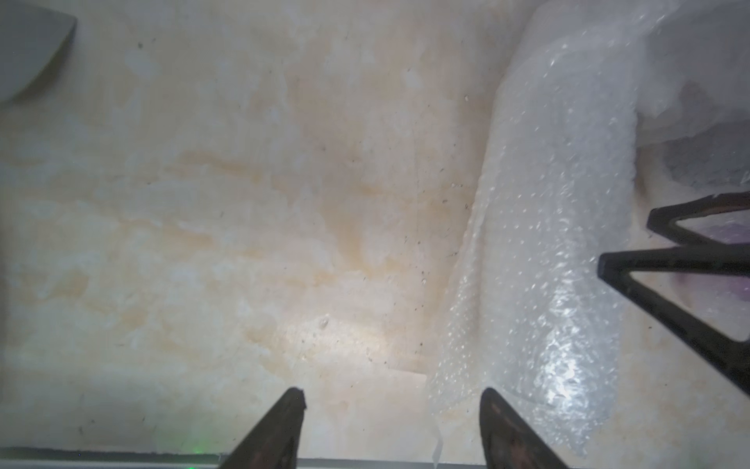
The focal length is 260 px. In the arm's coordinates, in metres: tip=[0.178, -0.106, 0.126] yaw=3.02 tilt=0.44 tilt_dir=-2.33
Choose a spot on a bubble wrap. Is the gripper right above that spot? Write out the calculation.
Bubble wrap: at (544, 251)
Going straight down, the gripper lands at: (338, 290)
Error right in the image ≈ 0.118 m
Error up in the image ≈ 0.035 m
Image right, in the arm's axes = (cos(yaw), sin(yaw)) = (cos(3.02), sin(3.02)) = (-0.993, 0.121)
Image up, in the arm's axes = (-sin(yaw), cos(yaw)) = (-0.121, -0.993)
Move = error right · image right + error up · image up = 0.118 · (-0.993, 0.121) + 0.035 · (-0.121, -0.993) = (-0.121, -0.020) m
Goal = tip + move = (0.178, -0.106) + (-0.121, -0.020) = (0.057, -0.126) m
Length of the move = √((-0.121)² + (-0.020)²) = 0.123 m
Lined up (within 0.02 m)? 0.123 ≥ 0.02, so no
